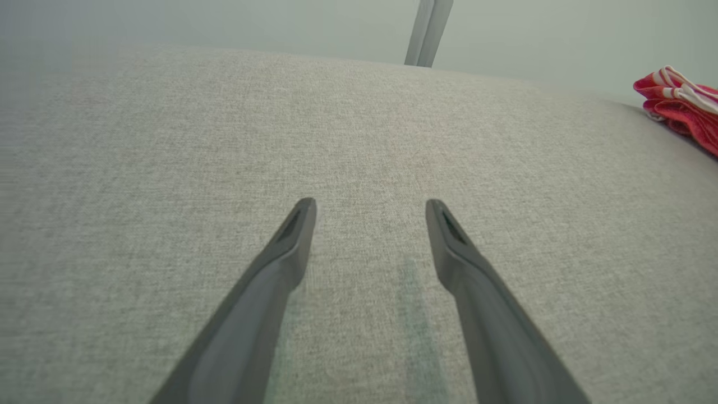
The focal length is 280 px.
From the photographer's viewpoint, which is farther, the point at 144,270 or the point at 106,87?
the point at 106,87

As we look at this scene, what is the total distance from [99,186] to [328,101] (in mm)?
150

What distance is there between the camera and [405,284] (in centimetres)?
11.8

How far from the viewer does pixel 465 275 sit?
0.07 meters

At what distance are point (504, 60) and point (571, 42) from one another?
169 mm

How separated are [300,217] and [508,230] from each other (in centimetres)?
11.6

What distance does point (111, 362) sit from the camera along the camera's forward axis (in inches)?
3.29

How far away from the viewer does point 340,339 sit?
0.10m

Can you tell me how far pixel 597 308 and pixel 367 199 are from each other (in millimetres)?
122

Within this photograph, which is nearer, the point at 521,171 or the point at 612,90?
the point at 521,171

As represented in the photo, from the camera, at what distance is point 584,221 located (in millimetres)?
163

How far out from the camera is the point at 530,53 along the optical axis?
652mm

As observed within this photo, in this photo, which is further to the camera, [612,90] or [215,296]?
[612,90]

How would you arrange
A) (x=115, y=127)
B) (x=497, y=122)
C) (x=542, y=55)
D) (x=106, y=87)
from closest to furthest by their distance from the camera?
1. (x=115, y=127)
2. (x=106, y=87)
3. (x=497, y=122)
4. (x=542, y=55)

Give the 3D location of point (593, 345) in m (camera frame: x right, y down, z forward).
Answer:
(0.102, 0.067, 0.113)

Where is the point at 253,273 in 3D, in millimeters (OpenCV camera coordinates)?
(-27, 21, 71)

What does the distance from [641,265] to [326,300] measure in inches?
6.96

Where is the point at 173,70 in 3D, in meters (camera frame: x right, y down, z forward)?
(-0.150, -0.098, 0.216)

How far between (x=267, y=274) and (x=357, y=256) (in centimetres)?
5.7

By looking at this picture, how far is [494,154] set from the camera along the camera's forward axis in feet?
0.64

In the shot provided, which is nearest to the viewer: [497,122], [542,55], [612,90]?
[497,122]

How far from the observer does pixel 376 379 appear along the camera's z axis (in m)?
0.09

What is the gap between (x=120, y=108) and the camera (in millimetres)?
170
